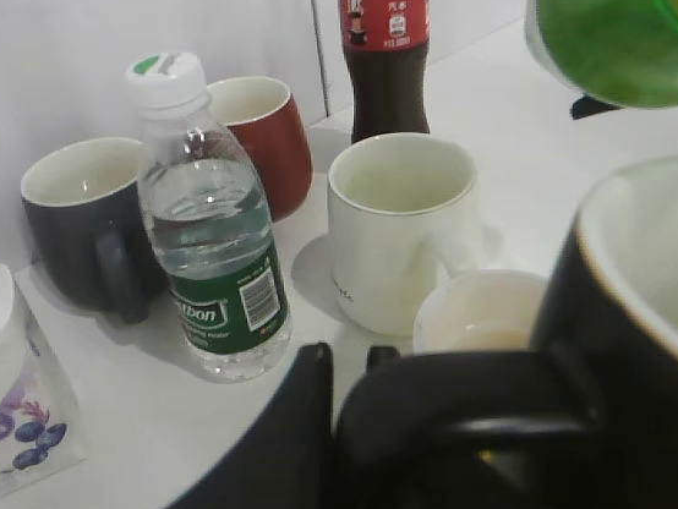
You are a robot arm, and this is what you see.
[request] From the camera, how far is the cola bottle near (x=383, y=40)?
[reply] 0.388 m
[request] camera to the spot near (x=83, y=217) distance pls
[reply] 0.333 m
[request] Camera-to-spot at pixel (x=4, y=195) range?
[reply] 0.407 m
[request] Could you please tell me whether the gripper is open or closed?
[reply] It looks slightly open.
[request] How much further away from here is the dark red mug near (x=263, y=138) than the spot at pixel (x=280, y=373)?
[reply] 0.073 m
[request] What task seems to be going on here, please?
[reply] Possibly picking up or moving a cup.
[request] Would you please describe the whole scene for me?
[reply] Several mugs and cups in dark, red and white tones stand on a white surface, along with a clear water bottle with a green label and a bottle of dark drink with a red label. Part of a white package with a blueberry picture shows at the left edge, and something green is at the top right. Black gripper parts and a large dark cup fill much of the lower right.
